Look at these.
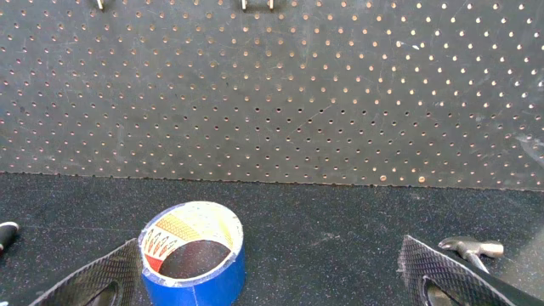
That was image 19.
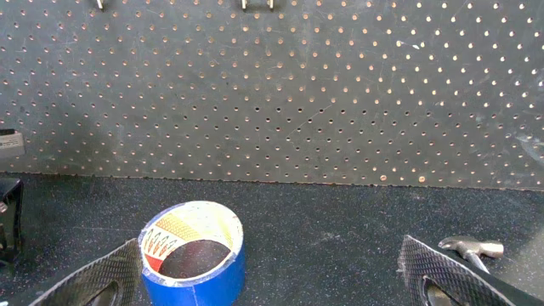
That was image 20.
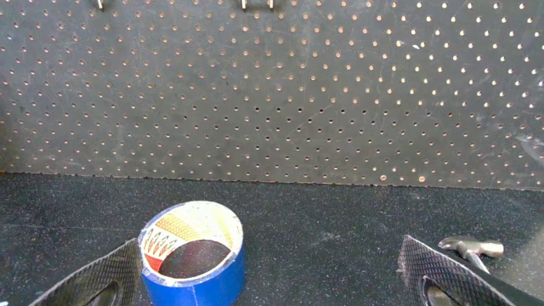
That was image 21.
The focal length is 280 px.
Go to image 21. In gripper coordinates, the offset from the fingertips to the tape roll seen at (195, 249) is 8.0 cm to the left, 14.5 cm down and 12.9 cm forward.
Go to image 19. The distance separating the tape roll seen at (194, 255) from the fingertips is 20.7 cm.
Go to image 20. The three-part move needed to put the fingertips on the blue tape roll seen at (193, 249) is 8.1 cm to the left, 14.5 cm down and 12.9 cm forward.
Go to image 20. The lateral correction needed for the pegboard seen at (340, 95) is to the right.
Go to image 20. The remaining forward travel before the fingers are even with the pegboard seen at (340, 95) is 24.5 cm.
